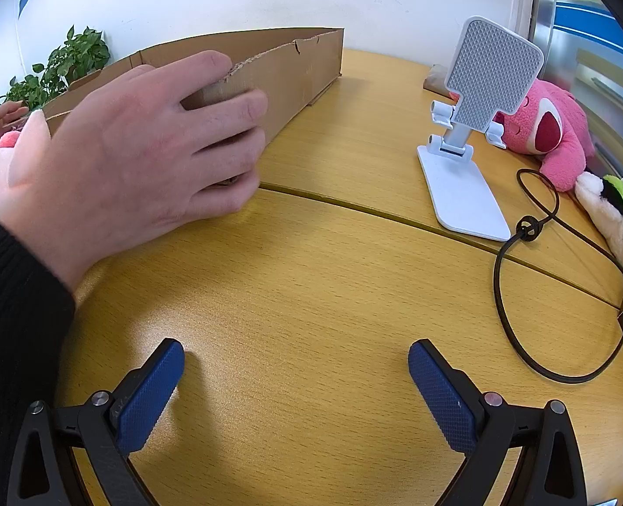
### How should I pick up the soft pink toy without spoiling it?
Grip its plush body gently and avoid tugging on any small stitched parts.

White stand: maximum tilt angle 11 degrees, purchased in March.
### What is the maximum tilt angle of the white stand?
11 degrees

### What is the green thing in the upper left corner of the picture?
a leafy plant

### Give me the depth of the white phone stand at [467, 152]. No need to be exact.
8 in

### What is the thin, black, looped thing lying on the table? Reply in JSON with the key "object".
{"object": "cable"}

